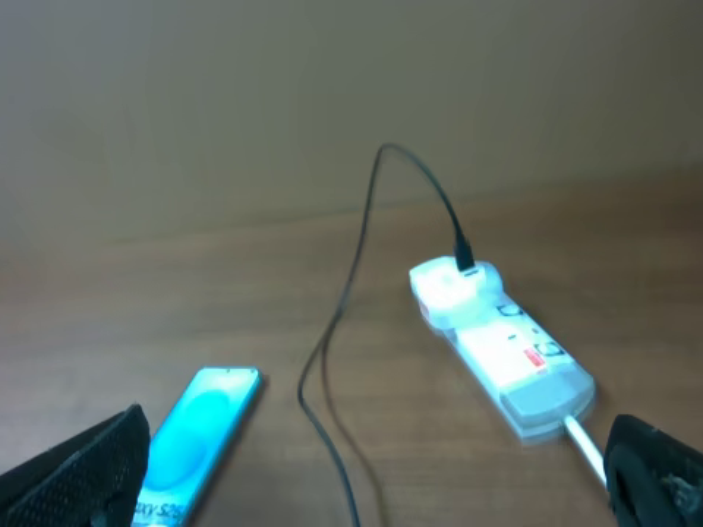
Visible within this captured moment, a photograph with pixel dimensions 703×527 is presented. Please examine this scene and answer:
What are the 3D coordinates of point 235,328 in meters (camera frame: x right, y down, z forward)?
(-0.122, 0.069, 0.509)

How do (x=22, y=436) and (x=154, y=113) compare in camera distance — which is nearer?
(x=22, y=436)

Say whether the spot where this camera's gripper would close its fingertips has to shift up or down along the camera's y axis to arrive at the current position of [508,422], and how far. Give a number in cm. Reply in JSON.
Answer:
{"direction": "down", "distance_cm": 8.0}

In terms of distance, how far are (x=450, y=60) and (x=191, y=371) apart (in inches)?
17.63

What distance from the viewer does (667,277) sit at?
423 millimetres

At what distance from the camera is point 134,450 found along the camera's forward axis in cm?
9.2

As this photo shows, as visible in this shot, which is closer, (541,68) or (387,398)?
(387,398)

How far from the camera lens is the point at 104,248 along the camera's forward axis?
76.8 centimetres

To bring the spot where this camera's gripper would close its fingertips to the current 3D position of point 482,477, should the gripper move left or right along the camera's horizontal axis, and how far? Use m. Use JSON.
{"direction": "right", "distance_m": 0.082}

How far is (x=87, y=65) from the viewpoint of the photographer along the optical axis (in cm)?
62.2

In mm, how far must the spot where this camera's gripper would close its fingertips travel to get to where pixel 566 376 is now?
283

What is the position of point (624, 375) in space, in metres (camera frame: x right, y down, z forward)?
(0.207, 0.085, 0.346)

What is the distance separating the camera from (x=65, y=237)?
792 mm

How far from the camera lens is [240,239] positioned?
0.69 m

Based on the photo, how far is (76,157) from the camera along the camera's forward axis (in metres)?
0.70

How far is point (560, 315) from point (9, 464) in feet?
1.62

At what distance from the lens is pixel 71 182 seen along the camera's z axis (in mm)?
729

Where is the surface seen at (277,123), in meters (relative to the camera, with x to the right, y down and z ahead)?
(-0.096, -0.184, 0.630)

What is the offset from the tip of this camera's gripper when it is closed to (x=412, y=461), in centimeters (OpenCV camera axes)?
(3.8, 10.4, 23.5)

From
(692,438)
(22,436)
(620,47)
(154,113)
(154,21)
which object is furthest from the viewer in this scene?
(154,113)

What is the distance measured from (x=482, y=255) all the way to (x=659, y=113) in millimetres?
290

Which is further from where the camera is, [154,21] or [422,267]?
[154,21]

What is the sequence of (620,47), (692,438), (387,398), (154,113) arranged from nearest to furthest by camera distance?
(692,438)
(387,398)
(620,47)
(154,113)

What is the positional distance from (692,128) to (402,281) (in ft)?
1.35

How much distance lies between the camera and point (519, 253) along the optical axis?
0.51 meters

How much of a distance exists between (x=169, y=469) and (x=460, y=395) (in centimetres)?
22.9

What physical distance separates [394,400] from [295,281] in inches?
8.85
